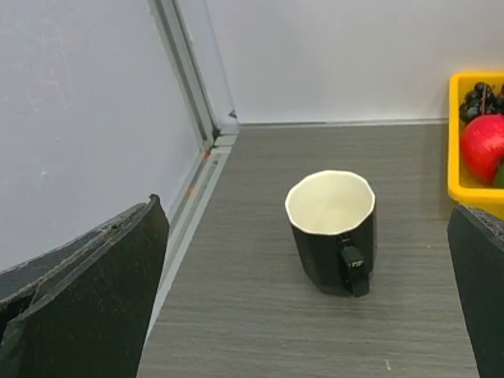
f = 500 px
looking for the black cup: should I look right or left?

right

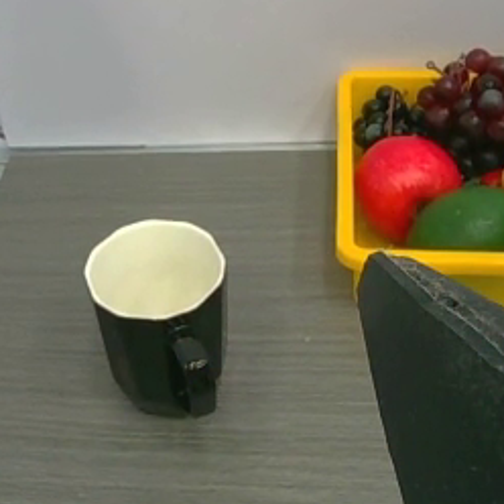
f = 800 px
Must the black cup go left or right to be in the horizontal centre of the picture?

right

